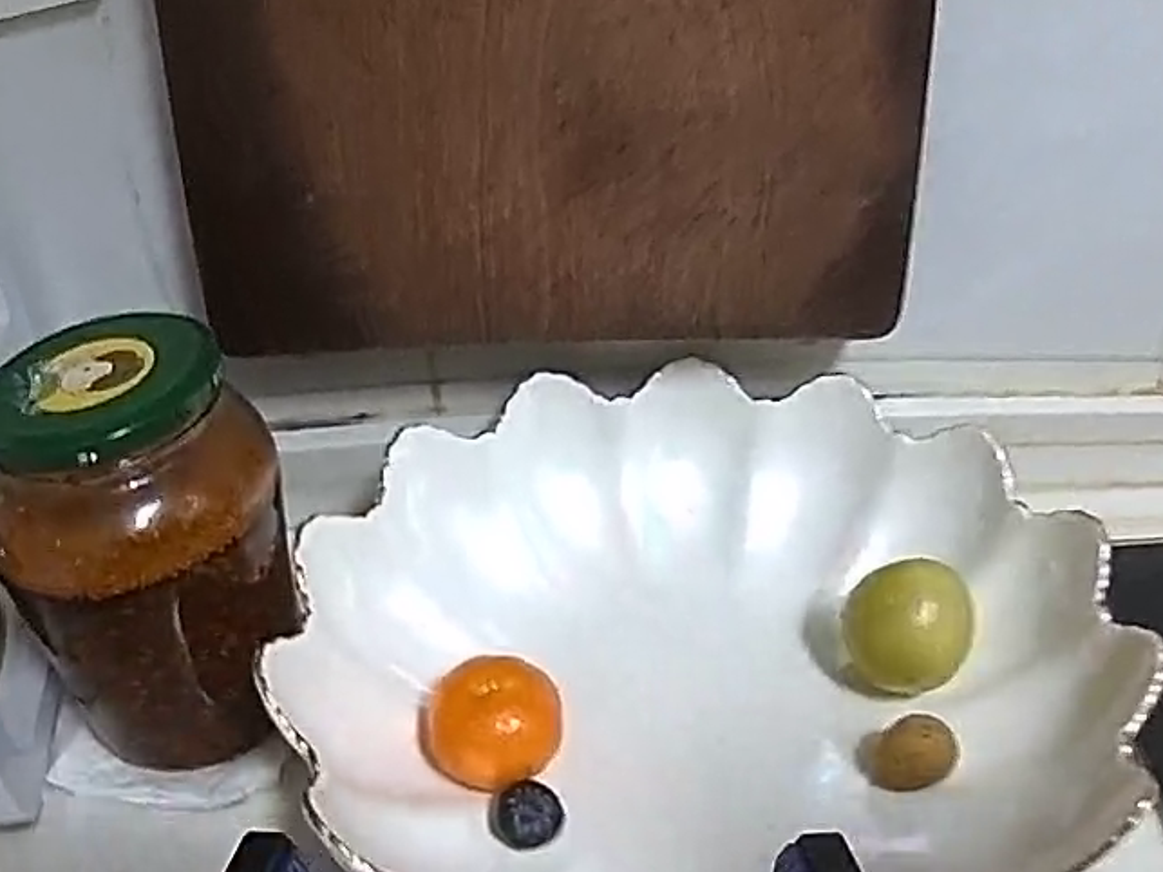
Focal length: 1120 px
**Question:** If the photo were rotated 180 degrees, would the green fruit at 910,614 be to the right or left of the orange fruit at 498,713?
**Answer:** left

**Question:** Passing an item from the spot of the orange fruit at 498,713 to the spot of the green fruit at 910,614, which image direction does it move: left or right?
**Answer:** right

